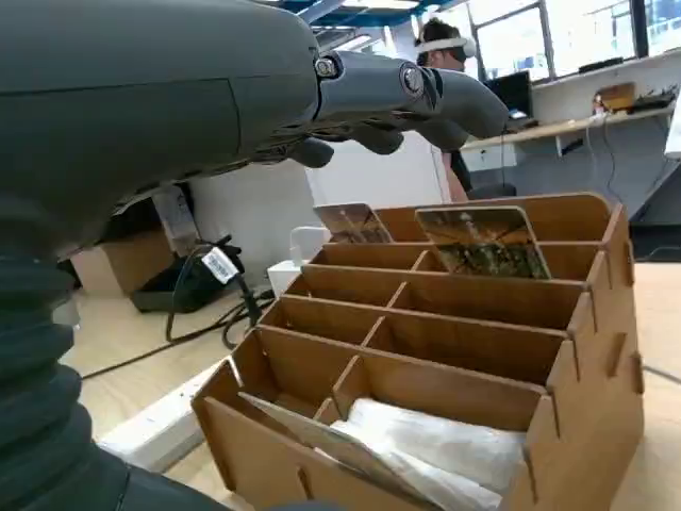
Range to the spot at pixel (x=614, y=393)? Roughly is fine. 19 centimetres
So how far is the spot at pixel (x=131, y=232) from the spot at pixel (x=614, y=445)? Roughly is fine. 78 centimetres
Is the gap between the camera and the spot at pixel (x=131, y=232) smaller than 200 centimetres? Yes
